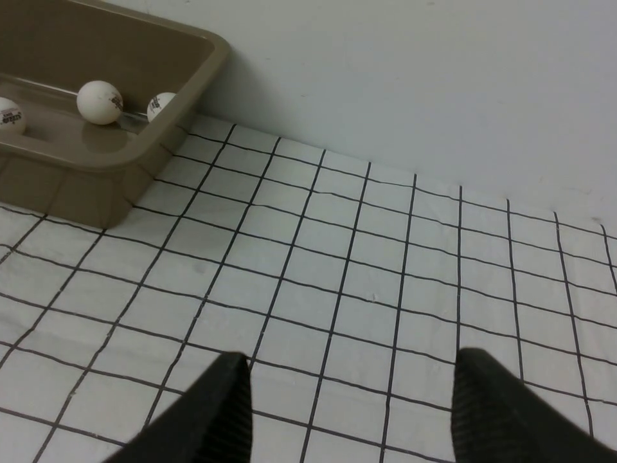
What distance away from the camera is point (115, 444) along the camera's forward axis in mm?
340

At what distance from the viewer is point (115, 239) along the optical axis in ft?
1.51

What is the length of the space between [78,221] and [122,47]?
18.5 cm

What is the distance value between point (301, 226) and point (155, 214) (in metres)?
0.12

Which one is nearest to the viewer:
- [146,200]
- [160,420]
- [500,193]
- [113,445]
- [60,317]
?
[160,420]

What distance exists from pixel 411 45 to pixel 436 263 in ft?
0.63

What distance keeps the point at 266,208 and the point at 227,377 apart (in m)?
0.41

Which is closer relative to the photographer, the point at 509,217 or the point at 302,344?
the point at 302,344

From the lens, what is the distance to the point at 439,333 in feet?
1.44

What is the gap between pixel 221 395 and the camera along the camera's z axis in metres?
0.10

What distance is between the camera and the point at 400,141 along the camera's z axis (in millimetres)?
570

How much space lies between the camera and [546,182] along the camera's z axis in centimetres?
56.1

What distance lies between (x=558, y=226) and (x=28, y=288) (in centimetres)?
46.3

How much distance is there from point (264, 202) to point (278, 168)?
0.05m

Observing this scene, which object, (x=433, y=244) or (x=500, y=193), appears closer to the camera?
(x=433, y=244)

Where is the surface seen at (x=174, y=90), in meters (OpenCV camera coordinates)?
(-0.128, -0.135, 0.569)

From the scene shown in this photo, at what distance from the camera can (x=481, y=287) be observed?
482 mm

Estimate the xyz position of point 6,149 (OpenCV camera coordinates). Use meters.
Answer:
(-0.200, -0.054, 0.399)

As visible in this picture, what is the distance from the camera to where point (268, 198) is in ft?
1.72

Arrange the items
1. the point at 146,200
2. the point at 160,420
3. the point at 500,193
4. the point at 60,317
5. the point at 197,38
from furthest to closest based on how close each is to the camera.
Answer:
1. the point at 500,193
2. the point at 197,38
3. the point at 146,200
4. the point at 60,317
5. the point at 160,420

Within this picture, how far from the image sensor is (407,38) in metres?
0.50

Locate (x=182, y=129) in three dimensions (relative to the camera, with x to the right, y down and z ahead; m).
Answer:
(-0.115, -0.093, 0.543)

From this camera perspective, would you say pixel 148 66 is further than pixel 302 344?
Yes
